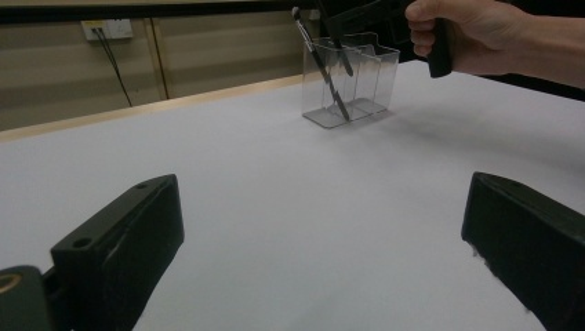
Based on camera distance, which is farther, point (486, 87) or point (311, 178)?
point (486, 87)

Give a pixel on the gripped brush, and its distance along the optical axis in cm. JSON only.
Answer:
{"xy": [342, 58], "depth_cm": 34.5}

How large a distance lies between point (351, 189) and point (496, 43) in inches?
7.98

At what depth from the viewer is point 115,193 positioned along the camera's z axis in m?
0.270

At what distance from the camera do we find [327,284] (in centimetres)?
19.7

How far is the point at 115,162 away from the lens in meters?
0.313

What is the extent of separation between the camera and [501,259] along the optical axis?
0.083 meters

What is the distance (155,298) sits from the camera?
185mm

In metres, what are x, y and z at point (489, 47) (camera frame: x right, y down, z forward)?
(0.200, -0.121, 0.303)

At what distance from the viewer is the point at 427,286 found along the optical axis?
0.198 metres

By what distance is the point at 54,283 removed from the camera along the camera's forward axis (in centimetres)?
5.7

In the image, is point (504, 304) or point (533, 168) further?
point (533, 168)

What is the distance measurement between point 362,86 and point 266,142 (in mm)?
145

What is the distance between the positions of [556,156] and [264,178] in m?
0.339

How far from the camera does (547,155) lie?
13.73 inches

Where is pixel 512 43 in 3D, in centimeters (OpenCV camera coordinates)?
(21.1, -11.8, 28.6)

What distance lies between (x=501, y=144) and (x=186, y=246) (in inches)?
14.83

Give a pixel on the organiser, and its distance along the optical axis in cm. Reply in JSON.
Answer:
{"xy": [352, 83], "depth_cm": 37.4}

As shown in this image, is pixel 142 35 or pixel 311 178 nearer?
pixel 311 178
